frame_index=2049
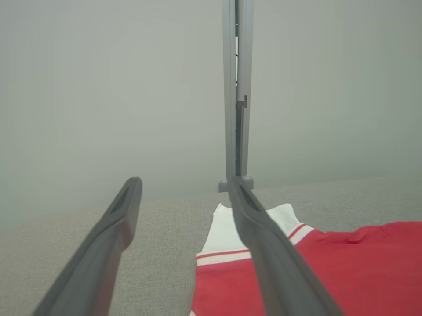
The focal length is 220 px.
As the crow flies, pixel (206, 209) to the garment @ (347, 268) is 21 centimetres.
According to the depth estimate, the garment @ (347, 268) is 26 centimetres from the camera.
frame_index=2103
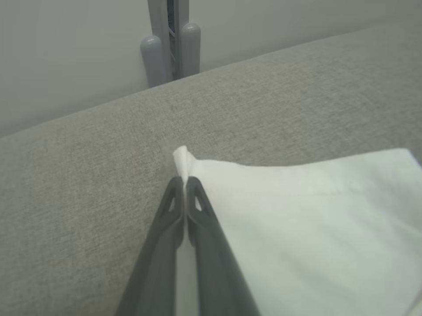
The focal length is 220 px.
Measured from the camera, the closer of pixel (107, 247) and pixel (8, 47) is pixel (107, 247).
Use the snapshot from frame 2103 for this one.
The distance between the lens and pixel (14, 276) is 8 centimetres.
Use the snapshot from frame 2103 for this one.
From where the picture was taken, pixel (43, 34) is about 26 centimetres away.
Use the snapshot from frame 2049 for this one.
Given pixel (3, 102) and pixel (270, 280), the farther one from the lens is pixel (3, 102).
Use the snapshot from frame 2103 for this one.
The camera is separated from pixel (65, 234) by 10 centimetres.
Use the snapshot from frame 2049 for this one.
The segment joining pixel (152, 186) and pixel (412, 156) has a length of 88 centimetres.
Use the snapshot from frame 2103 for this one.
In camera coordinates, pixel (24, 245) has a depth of 9 centimetres.
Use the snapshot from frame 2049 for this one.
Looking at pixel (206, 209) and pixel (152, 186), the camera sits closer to pixel (206, 209).
